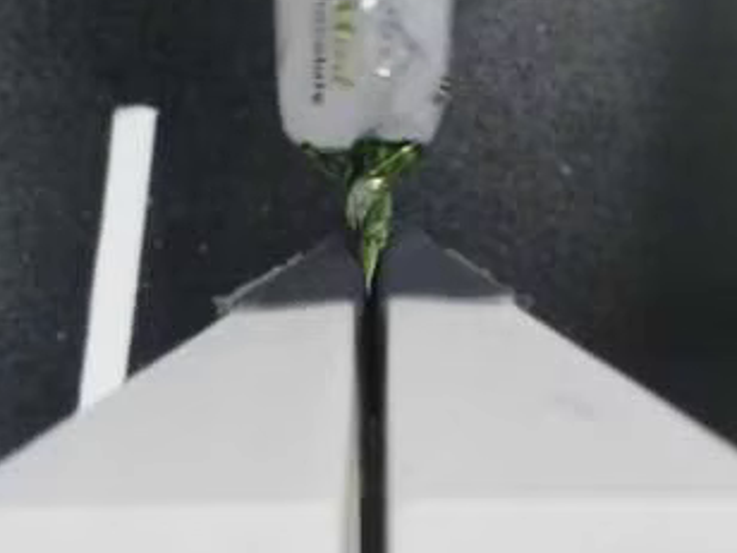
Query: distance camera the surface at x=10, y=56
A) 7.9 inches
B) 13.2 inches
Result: B
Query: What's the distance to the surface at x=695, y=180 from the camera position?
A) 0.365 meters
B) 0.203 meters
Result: A
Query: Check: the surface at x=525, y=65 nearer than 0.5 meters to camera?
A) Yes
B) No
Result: A
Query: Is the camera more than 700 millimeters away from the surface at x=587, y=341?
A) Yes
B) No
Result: B
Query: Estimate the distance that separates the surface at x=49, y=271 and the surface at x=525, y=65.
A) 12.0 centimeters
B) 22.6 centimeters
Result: A
